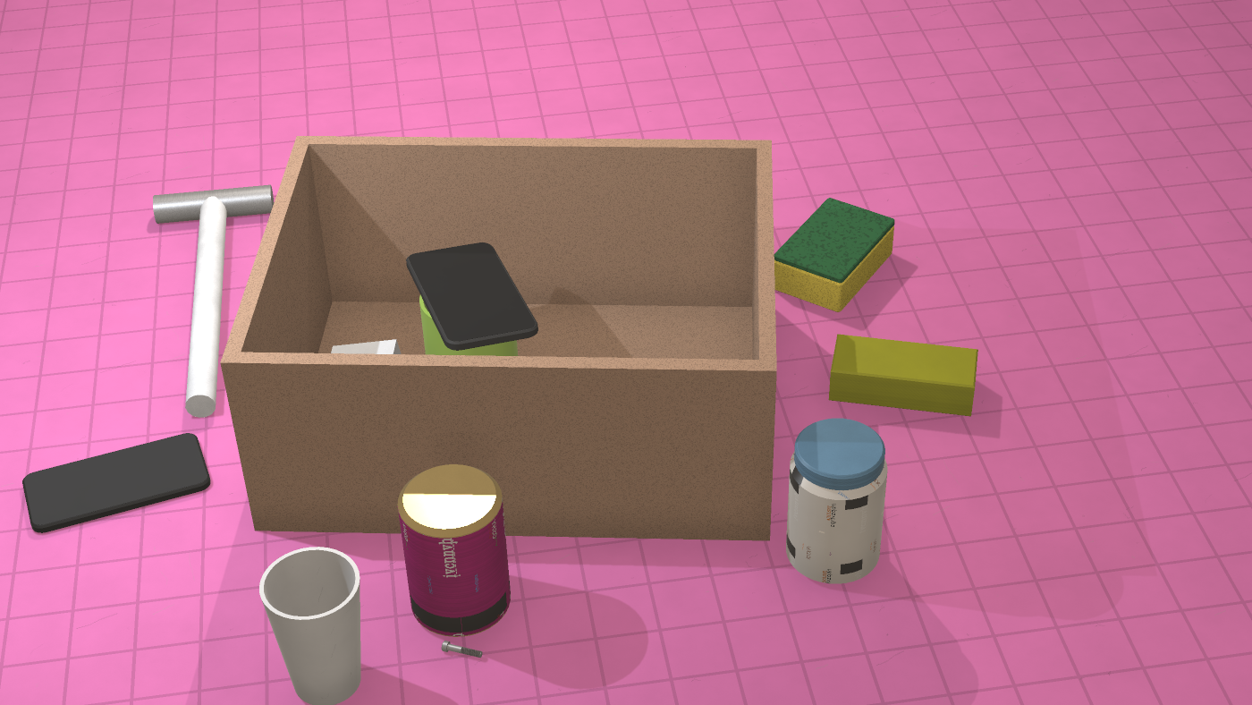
- the phone at [470, 296] depth (from camera): 1.5 m
- the bolt at [460, 649] depth (from camera): 1.3 m
- the block at [903, 375] depth (from camera): 1.5 m
- point [422, 6] depth (from camera): 2.1 m
- the sponge at [833, 254] depth (from camera): 1.7 m
